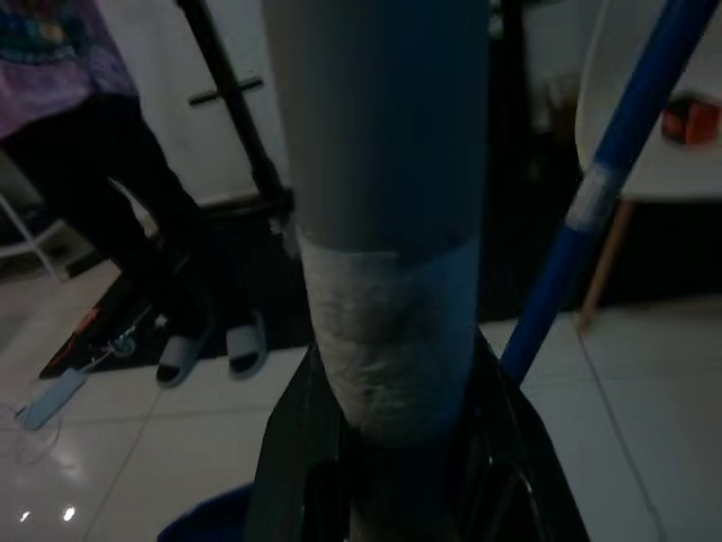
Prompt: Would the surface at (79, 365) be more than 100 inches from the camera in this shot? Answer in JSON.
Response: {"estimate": false}

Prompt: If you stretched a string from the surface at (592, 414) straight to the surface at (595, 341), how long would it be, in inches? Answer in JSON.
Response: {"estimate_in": 7.3}

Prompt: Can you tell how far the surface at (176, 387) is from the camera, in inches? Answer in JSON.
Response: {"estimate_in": 50.4}

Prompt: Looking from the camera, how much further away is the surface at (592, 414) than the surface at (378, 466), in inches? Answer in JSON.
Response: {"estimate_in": 32.8}

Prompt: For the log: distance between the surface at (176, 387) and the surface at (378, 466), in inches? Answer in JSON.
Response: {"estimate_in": 53.3}

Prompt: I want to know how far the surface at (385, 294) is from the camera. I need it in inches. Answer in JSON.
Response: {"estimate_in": 2.1}

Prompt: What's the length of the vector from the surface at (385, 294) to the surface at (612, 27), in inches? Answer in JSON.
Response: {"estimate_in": 44.5}

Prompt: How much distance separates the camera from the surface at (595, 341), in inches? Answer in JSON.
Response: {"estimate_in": 40.3}

